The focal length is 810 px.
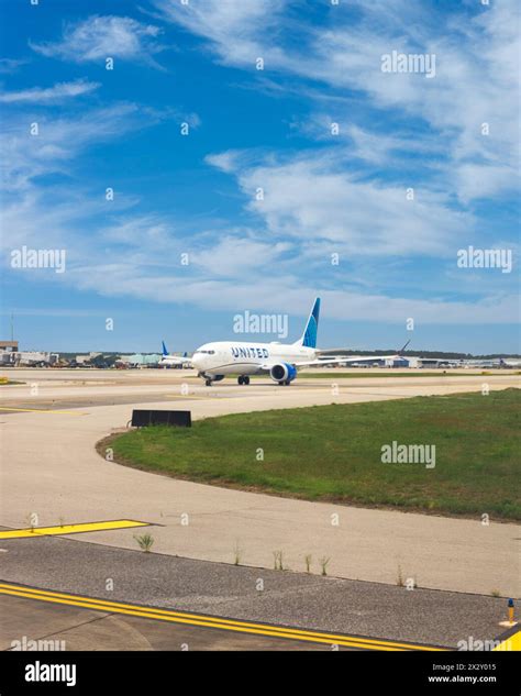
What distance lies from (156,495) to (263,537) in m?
4.38

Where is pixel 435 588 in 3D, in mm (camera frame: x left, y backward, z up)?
(-2208, -10258, -3032)

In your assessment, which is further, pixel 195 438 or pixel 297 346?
pixel 297 346

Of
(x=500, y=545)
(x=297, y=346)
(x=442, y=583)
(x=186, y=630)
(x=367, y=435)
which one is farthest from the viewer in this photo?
(x=297, y=346)

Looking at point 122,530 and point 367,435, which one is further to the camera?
point 367,435

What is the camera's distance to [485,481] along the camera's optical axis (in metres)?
18.0

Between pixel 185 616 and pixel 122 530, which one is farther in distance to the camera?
pixel 122 530

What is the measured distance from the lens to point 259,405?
41.2m

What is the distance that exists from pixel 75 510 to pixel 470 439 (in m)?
13.4

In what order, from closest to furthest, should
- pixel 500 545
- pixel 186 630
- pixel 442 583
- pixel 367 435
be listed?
pixel 186 630, pixel 442 583, pixel 500 545, pixel 367 435

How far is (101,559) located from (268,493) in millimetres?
6684

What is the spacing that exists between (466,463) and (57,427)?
15389 millimetres

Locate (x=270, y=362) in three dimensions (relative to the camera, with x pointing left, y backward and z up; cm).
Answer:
(-89, -6919, -121)

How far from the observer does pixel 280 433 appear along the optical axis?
2634 centimetres

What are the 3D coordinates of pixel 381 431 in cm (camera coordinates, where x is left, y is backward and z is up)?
(-398, -2672, -274)

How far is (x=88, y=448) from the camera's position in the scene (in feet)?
78.3

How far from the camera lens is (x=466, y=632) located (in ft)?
27.6

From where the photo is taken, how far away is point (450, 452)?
21875 mm

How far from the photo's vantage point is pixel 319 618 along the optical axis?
8.85 m

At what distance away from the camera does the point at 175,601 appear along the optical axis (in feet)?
30.8

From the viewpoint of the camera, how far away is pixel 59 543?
491 inches

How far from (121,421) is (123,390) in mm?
23245

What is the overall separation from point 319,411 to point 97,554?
79.0ft
